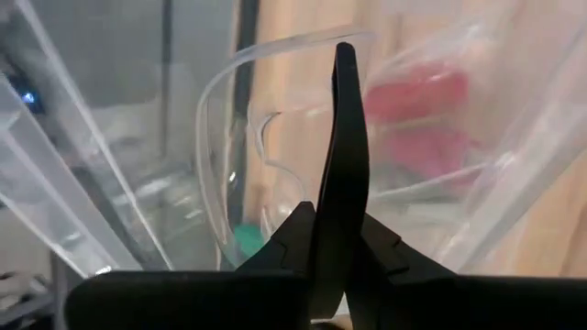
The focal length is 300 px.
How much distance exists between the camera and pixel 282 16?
0.428 metres

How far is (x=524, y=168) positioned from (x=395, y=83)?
171 millimetres

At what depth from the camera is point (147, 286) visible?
0.035m

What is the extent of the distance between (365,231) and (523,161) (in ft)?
1.105

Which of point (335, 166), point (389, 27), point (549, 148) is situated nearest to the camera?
point (335, 166)

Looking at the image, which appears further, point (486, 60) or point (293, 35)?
point (293, 35)

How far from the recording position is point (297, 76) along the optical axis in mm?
428

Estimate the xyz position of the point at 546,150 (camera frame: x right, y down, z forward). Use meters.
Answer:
(0.268, -0.019, 0.313)

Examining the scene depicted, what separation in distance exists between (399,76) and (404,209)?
16.8 cm

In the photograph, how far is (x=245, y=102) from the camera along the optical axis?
47.1 centimetres

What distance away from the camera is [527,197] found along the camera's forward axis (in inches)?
12.77

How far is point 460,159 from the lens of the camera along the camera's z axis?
34.8 cm

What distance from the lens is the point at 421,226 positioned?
0.375m

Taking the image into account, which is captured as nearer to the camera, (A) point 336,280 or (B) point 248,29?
(A) point 336,280

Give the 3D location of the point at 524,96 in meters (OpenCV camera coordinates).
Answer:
(0.246, -0.077, 0.316)

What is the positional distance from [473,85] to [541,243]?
190 millimetres

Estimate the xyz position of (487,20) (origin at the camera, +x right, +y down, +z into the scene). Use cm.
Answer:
(21.0, -16.2, 32.1)

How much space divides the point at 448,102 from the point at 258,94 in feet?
0.871

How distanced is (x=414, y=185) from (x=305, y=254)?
33.9 centimetres

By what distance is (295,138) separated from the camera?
17.39 inches

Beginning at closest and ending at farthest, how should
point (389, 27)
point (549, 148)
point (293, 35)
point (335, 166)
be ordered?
point (335, 166) → point (549, 148) → point (389, 27) → point (293, 35)

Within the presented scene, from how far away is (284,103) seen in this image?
1.451ft

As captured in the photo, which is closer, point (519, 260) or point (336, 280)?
point (336, 280)
